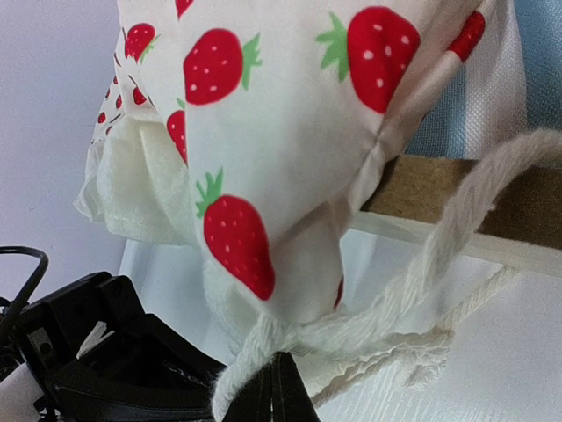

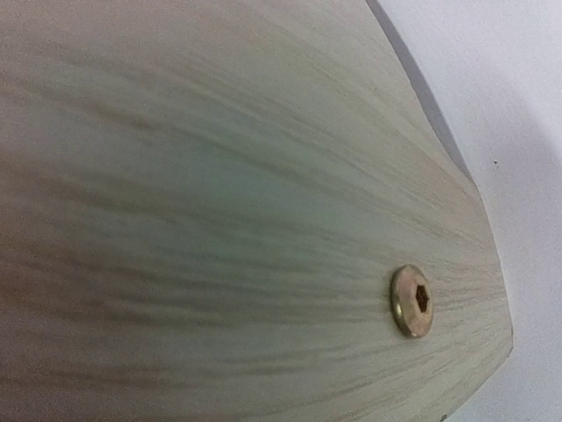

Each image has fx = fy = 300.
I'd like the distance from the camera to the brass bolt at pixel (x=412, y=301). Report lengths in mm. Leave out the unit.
62
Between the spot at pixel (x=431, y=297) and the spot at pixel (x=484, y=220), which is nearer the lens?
spot at pixel (x=431, y=297)
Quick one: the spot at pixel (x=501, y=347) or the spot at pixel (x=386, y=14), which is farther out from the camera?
spot at pixel (x=386, y=14)
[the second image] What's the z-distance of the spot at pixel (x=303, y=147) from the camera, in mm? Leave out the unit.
59
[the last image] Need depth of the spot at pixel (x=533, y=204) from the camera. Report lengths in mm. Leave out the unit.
97
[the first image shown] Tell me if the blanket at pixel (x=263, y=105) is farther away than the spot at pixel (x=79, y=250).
Nope
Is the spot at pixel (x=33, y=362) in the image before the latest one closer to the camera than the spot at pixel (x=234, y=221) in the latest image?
Nope
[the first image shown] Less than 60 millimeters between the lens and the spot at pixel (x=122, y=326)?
Nope
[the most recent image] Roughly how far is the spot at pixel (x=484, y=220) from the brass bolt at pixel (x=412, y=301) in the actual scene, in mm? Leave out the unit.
81
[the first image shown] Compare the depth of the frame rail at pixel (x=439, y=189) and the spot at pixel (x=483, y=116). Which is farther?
spot at pixel (x=483, y=116)
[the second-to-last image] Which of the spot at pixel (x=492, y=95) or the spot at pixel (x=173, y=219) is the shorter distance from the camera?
spot at pixel (x=492, y=95)
